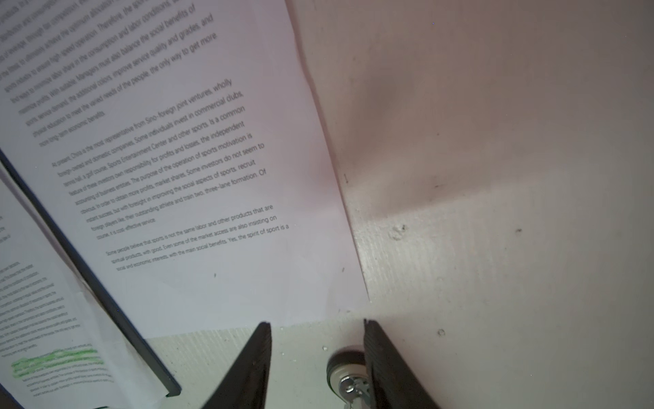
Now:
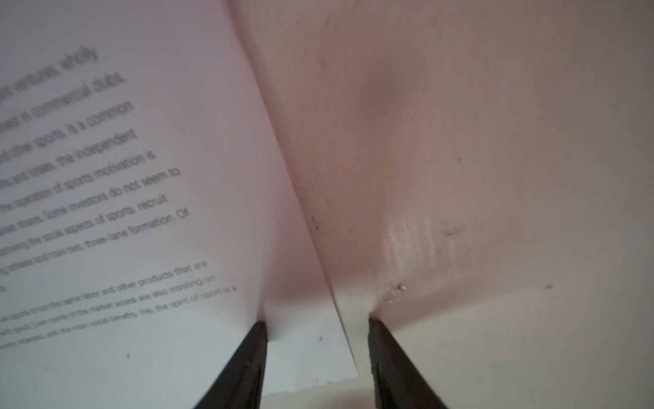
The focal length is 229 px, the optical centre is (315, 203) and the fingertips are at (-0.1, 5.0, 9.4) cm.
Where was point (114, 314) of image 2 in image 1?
[213, 241]
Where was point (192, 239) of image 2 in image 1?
[266, 189]
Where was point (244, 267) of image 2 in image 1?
[294, 210]
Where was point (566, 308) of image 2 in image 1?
[536, 249]
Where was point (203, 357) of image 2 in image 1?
[262, 280]
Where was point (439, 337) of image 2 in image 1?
[435, 271]
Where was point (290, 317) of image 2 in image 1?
[322, 250]
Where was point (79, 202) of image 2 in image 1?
[207, 164]
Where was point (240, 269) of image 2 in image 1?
[292, 212]
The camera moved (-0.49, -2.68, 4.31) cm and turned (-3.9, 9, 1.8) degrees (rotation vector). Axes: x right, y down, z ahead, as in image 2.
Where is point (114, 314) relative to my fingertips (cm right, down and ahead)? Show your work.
Match in image 1: (213, 241)
Lens distortion: small
With the camera's turn undone = (213, 241) rotated by (3.9, -9, -1.8) degrees = (169, 232)
Parallax in y = 232 - 314 = -82 px
Pixels from centre = 232 - 203 = 29 px
Depth = (focal length × move down - pixels from centre × move ahead) / parallax = (229 × (-2.68) - 29 × 4.31) / (-82) = (-613.72 - 124.99) / (-82) = -738.71 / (-82) = 9.0 cm
Right of the camera ≈ -7.9 cm
Down from the camera ≈ 4.1 cm
From the fingertips = (right, down, depth) - fingertips = (-7.9, 4.1, 9.0) - (-0.1, 5.0, 9.4) = (-7.8, -0.9, -0.4) cm
Between the fingers? no
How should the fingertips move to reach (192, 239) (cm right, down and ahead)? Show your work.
Match in image 1: (266, 189)
Lens distortion: small
With the camera's turn undone = (266, 189) rotated by (3.9, -9, -1.8) degrees = (226, 174)
Parallax in y = 174 - 239 = -65 px
Pixels from centre = 174 - 203 = -29 px
Depth = (focal length × move down - pixels from centre × move ahead) / parallax = (229 × (-2.68) - (-29) × 4.31) / (-65) = (-613.72 - (-124.99)) / (-65) = -488.73 / (-65) = 7.5 cm
Right of the camera = (x - centre x) × depth / focal length = (192 - 315) × 7.5 / 229 = -4.0 cm
Down from the camera = (y - centre y) × depth / focal length = (239 - 203) × 7.5 / 229 = 1.2 cm
From the fingertips = (right, down, depth) - fingertips = (-4.0, 1.2, 7.5) - (-0.1, 5.0, 9.4) = (-3.9, -3.8, -1.9) cm
Between the fingers? no
